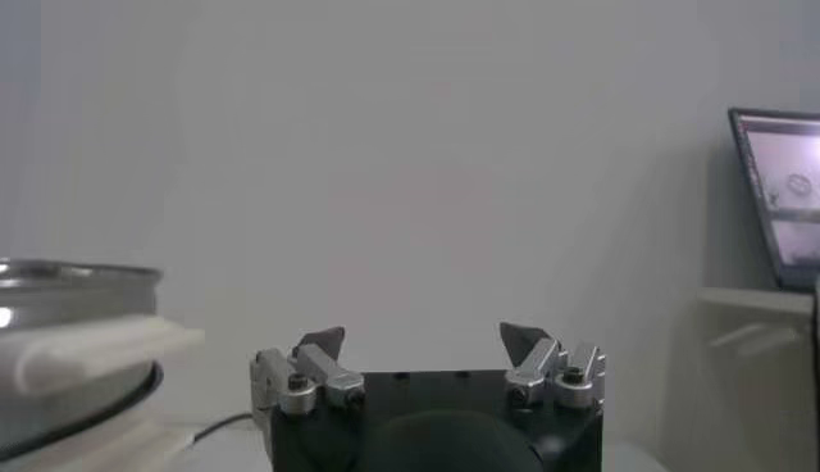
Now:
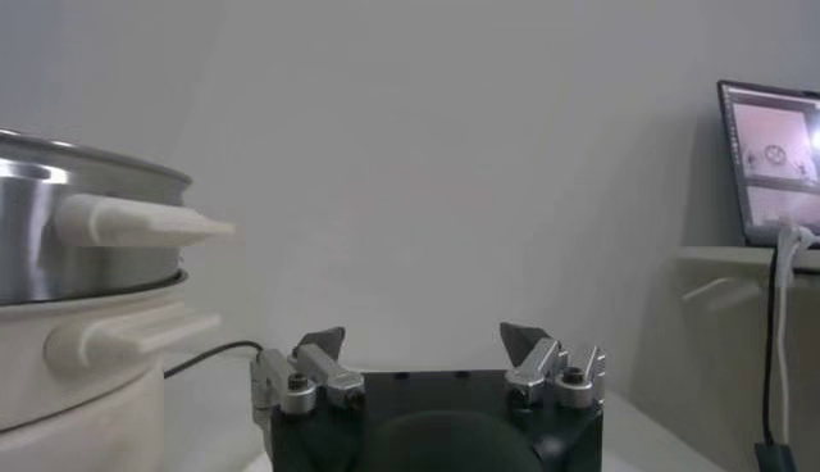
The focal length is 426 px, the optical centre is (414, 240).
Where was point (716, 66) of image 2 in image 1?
[726, 94]
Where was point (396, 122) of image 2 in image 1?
[393, 173]
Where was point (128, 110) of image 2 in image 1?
[119, 177]
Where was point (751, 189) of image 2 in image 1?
[776, 224]
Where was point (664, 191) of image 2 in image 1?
[681, 228]
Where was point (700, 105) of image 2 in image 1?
[712, 134]
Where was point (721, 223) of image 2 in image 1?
[747, 262]
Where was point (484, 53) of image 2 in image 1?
[482, 96]
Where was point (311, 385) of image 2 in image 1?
on the gripper
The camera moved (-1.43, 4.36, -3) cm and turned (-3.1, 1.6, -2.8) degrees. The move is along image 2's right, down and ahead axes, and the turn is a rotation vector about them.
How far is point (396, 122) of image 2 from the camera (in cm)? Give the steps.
Same point in image 1: (393, 173)
Lens distortion: small
With the camera's turn undone = (393, 173) rotated by (3.1, -1.6, 2.8) degrees = (385, 148)
Parallax in y = 148 - 122 = 26 px
Pixels from centre = 148 - 240 = -92 px
Depth = (focal length · move down - pixels from centre · move ahead) / parallax = (426 · 4.36 - (-92) · (-3)) / 26 = (1857.36 - 276) / 26 = 1581.36 / 26 = 60.8 cm
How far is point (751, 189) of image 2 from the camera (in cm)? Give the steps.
Same point in image 1: (776, 224)
Lens distortion: small
With the camera's turn undone = (776, 224) rotated by (3.1, -1.6, 2.8) degrees = (758, 219)
Parallax in y = 219 - 189 = 30 px
Pixels from centre = 219 - 240 = -21 px
Depth = (focal length · move down - pixels from centre · move ahead) / parallax = (426 · 4.36 - (-21) · (-3)) / 30 = (1857.36 - 63) / 30 = 1794.36 / 30 = 59.8 cm
